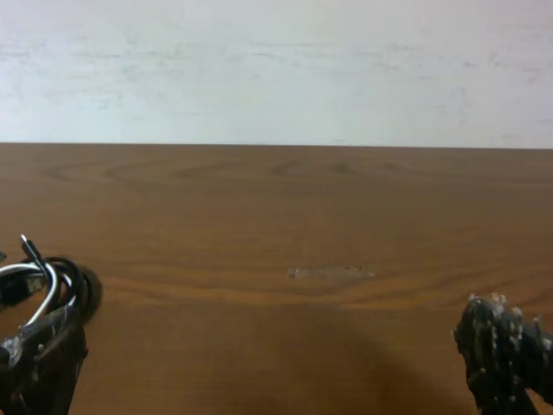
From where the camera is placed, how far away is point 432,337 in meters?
0.30

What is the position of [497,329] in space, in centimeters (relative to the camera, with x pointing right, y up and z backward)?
(4.7, -2.6, -8.1)

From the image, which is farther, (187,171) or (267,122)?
(267,122)

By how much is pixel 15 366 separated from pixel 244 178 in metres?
0.45

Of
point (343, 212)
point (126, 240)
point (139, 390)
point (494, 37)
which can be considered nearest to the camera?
point (139, 390)

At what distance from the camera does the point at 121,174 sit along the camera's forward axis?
520 millimetres

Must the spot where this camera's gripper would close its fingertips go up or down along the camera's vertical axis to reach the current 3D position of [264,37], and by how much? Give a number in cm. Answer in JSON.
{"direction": "up", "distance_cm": 27.5}

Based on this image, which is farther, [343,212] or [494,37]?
[494,37]

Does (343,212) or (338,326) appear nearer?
(338,326)

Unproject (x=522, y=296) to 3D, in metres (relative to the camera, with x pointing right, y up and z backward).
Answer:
(0.220, -0.080, -0.341)

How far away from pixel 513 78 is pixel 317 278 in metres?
0.45

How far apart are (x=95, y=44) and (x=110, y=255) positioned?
34.0cm

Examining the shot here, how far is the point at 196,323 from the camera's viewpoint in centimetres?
30.6

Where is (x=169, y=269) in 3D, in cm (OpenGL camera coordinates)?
(-10.4, -6.0, -35.9)

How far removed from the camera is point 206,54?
1.765 ft

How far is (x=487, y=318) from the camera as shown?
8.4 centimetres

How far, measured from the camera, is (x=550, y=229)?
0.43 m

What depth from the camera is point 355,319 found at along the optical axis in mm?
313

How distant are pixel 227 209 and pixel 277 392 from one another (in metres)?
0.24

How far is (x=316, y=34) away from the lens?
1.721 feet

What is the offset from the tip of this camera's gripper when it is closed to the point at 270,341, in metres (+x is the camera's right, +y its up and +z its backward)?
(-0.001, -0.071, -0.198)

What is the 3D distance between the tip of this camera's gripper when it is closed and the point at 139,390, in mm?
207

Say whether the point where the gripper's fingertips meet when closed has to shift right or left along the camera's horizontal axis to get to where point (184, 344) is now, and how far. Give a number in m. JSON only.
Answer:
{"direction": "left", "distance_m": 0.068}

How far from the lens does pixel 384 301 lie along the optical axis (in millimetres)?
332

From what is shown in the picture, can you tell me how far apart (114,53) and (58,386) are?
56.0 cm

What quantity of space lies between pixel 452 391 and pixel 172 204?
1.123 feet

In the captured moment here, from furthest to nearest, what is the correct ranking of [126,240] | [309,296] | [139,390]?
[126,240]
[309,296]
[139,390]
